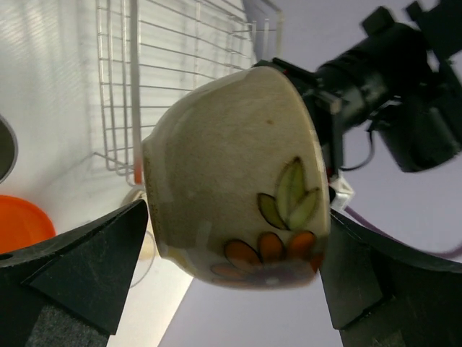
the orange plate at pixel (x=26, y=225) left/right of gripper: Left.
tool tip to the orange plate along axis: 7.9cm.
the orange flower left-right relation to gripper: Right.
the cream speckled bowl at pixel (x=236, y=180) separation from fingertips: 4.6cm.
